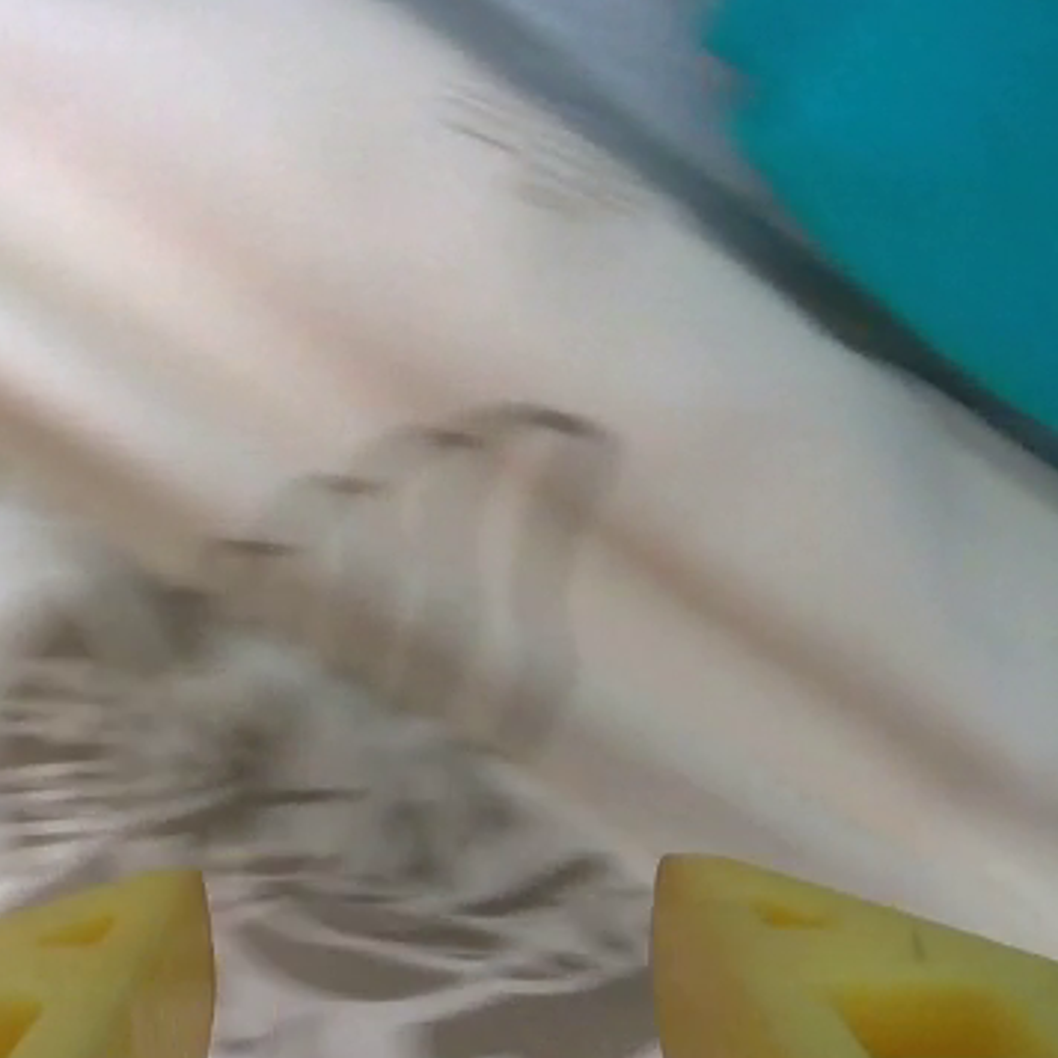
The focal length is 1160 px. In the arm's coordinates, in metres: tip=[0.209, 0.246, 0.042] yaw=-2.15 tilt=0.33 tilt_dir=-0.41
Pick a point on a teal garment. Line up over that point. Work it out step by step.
Teal garment: at (1047, 19)
Spot straight below the gripper: (445, 789)
Offset right in the image ≈ 0.050 m
Offset up in the image ≈ 0.071 m
Image right, in the arm's axes = (cos(yaw), sin(yaw)) = (cos(-2.15), sin(-2.15)) = (-0.547, -0.837)
Image up, in the arm's axes = (-sin(yaw), cos(yaw)) = (0.837, -0.547)
Move = offset right × image right + offset up × image up = 0.050 × (-0.547, -0.837) + 0.071 × (0.837, -0.547) = (0.032, -0.081) m
New position = tip + move = (0.209, 0.246) + (0.032, -0.081) = (0.241, 0.165) m
Distance to move = √(0.032² + (-0.081)²) = 0.087 m
Lined up before the move (within 0.02 m)? 0.087 ≥ 0.02, so no
